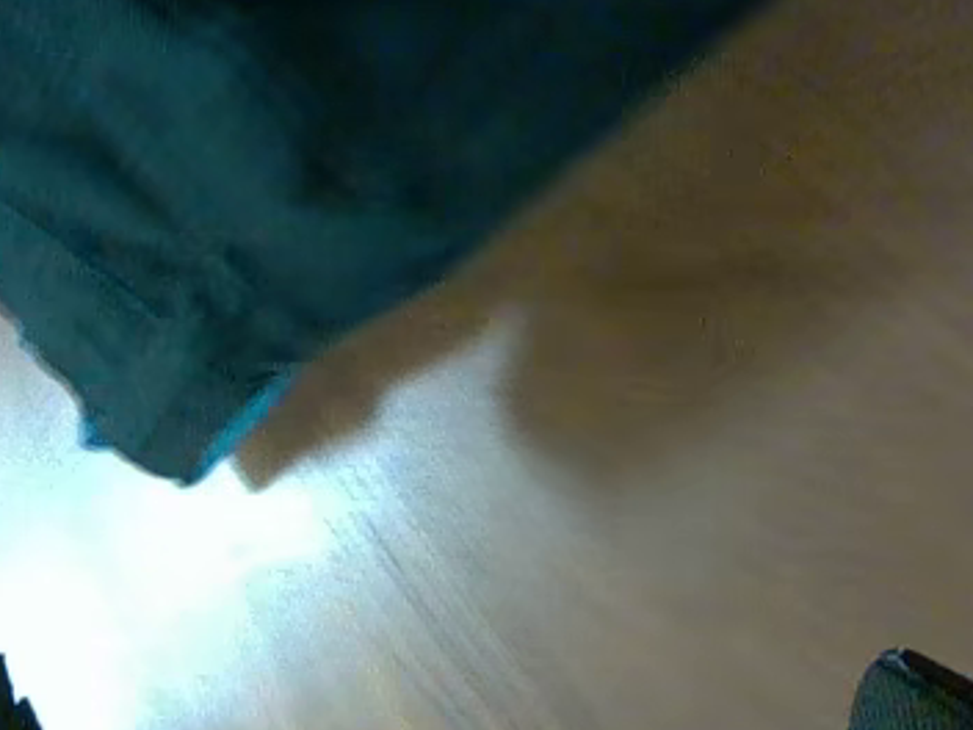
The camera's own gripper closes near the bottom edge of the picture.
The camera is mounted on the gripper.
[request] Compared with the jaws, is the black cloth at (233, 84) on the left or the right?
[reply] Left.
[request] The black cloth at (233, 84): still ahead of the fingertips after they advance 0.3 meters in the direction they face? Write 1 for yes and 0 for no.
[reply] 0
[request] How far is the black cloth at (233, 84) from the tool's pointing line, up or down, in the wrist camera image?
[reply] Up: 0.046 meters.
